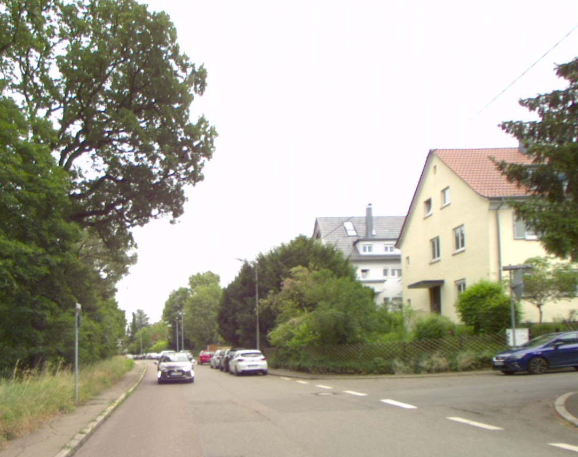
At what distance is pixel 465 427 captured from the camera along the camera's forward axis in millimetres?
9607

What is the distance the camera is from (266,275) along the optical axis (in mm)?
38308

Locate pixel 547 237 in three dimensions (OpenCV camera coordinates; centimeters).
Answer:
(603, 44, 1405)

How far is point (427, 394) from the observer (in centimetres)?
1461

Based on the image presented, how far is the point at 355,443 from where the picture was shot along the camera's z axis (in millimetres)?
7875

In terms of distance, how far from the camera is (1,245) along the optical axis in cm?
1390

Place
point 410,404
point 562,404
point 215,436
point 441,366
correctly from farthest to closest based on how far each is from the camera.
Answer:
point 441,366, point 410,404, point 562,404, point 215,436

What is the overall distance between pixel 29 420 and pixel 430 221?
28953 mm

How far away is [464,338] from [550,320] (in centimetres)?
761

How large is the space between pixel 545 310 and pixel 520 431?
2000 centimetres

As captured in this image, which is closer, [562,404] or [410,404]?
[562,404]

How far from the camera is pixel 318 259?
121 feet

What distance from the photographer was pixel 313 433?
8.73m

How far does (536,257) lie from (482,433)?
20987mm

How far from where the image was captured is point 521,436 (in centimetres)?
884

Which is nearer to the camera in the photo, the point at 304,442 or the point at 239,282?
the point at 304,442

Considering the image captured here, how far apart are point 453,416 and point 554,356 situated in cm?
940

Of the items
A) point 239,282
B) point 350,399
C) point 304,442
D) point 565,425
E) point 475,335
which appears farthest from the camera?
point 239,282

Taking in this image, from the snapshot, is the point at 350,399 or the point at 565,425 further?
the point at 350,399

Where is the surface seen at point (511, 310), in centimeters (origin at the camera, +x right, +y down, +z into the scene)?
(896, 367, 2297)

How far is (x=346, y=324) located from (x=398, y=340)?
2.43 metres

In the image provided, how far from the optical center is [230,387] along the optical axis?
18.6 metres

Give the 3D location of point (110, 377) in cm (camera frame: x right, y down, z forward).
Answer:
(-841, 686, 2130)
